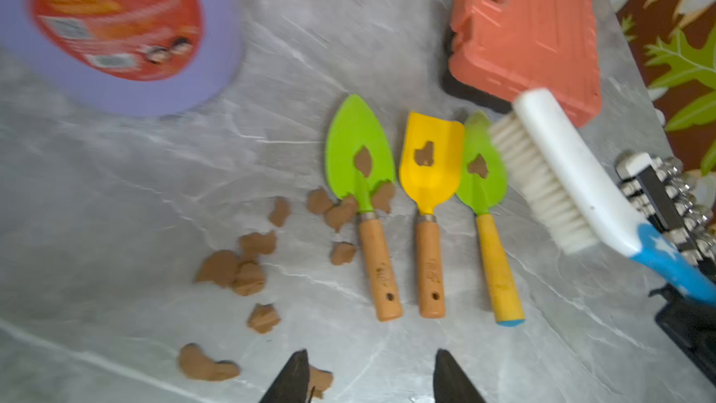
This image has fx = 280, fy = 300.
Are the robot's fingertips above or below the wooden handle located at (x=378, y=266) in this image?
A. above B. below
B. below
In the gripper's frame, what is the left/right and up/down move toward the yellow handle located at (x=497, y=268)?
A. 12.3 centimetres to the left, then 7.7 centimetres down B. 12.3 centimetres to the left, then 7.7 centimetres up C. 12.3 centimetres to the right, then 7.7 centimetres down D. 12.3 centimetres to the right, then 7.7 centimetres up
C. 12.3 centimetres to the right, then 7.7 centimetres down
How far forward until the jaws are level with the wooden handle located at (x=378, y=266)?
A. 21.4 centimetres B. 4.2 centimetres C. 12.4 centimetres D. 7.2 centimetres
C. 12.4 centimetres
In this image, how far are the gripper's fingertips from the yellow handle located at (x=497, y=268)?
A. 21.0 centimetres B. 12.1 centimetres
A. 21.0 centimetres
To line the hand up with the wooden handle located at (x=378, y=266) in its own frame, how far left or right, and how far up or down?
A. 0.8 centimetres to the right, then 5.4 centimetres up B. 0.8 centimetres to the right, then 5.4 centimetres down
B. 0.8 centimetres to the right, then 5.4 centimetres down
